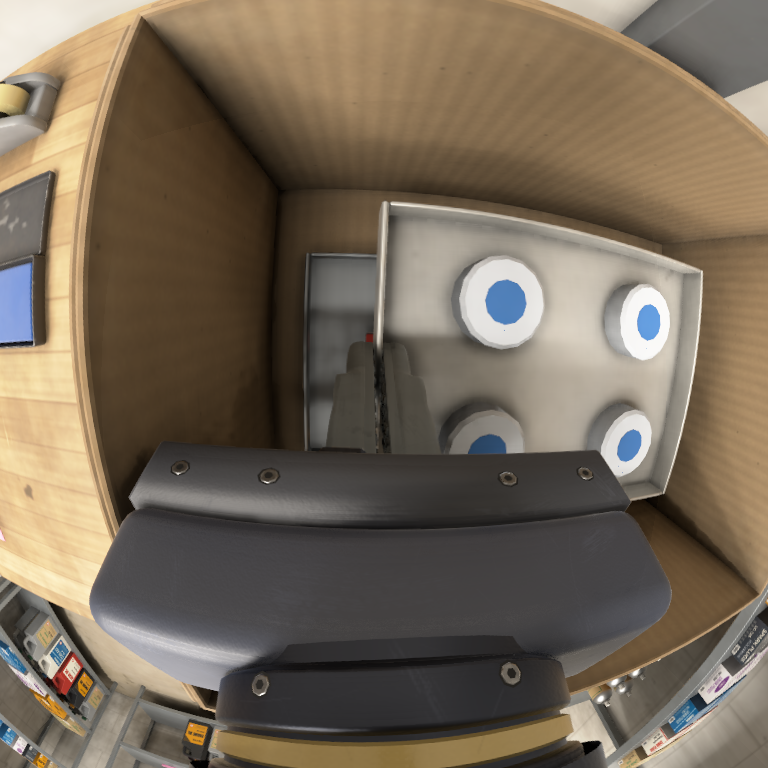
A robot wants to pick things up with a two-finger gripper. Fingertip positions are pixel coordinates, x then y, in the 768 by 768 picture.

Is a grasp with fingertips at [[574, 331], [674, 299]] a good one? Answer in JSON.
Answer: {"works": true}

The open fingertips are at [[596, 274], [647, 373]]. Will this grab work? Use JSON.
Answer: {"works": true}

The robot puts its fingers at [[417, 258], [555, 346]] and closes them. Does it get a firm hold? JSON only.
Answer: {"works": true}

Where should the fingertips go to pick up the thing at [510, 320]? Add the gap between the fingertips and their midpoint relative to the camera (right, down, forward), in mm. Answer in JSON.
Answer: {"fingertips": [[486, 245], [501, 356]], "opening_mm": 54, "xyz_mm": [52, -39, 160]}

